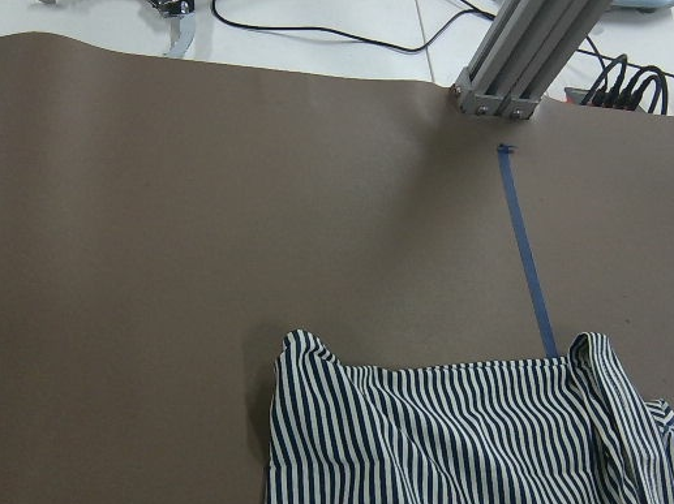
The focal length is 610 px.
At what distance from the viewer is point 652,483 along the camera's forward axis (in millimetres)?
376

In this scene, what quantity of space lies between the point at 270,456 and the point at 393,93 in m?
0.31

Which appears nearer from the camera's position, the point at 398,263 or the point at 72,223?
the point at 72,223

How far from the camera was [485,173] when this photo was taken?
49.0 centimetres

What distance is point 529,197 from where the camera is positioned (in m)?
0.49

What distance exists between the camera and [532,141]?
1.711ft

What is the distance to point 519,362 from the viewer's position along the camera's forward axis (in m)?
0.41

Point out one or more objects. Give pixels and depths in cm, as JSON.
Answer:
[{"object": "metal post", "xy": [520, 47], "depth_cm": 45.4}]

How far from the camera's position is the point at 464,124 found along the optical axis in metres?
0.51

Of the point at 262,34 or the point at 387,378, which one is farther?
the point at 262,34

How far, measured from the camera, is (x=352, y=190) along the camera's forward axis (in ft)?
1.48

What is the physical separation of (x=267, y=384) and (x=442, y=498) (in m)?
0.12

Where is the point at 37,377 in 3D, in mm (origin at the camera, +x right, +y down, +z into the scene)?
(-166, 70, 338)

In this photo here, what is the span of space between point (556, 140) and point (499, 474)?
0.990 feet

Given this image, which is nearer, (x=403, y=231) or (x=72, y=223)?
(x=72, y=223)

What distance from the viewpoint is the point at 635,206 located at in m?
0.51

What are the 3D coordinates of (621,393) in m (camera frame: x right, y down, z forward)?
(0.192, 0.096, 0.403)

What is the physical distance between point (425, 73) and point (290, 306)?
0.40 meters
